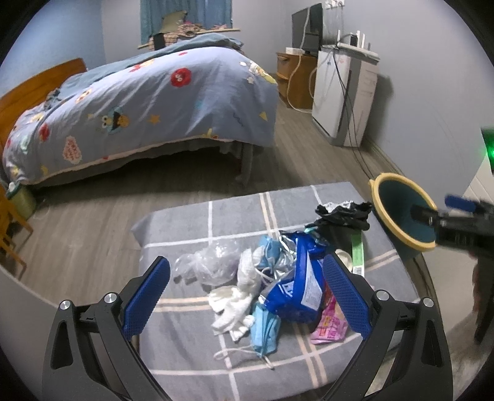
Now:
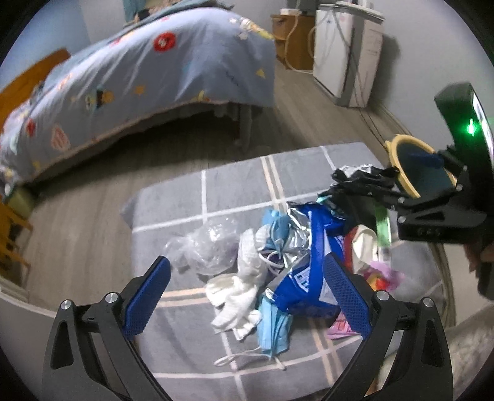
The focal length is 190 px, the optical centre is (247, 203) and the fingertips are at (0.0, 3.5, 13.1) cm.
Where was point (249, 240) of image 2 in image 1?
[248, 256]
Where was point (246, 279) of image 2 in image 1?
[244, 288]
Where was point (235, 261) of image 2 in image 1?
[235, 274]
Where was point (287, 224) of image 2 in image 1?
[278, 248]
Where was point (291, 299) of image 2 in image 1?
[279, 302]
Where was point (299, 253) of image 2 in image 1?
[286, 270]
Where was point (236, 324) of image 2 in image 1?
[232, 326]
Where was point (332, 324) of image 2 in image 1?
[314, 330]
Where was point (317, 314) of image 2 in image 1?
[301, 319]
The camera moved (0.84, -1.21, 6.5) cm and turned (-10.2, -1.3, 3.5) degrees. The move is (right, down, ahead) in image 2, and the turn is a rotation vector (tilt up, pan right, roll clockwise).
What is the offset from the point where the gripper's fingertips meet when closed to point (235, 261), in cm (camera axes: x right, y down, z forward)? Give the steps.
In image 1: (235, 274)
Lens distortion: too large to triangulate
Depth: about 24.6 cm
Right of the camera: about -1.5 cm
Down from the camera: about 7.8 cm
From the fingertips = (right, down, depth) - fingertips = (-1.5, 7.8, 24.6) - (0.0, 3.5, 13.1) = (-1.5, 4.3, 11.5) cm
If I closed now, would that point be between the fingertips? no
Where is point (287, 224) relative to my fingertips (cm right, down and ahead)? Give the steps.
In image 1: (278, 248)
Lens distortion: too large to triangulate
Depth: about 24.6 cm
Right of the camera = (x - centre x) * depth / focal length = (287 - 247) * 24.6 / 190 = 5.2 cm
Down from the camera = (y - centre y) * depth / focal length = (224 - 203) * 24.6 / 190 = 2.7 cm
From the fingertips = (right, down, depth) - fingertips = (5.2, 2.7, 24.6) - (0.0, 3.5, 13.1) = (5.2, -0.8, 11.5) cm
If I closed now, would that point be between the fingertips? no
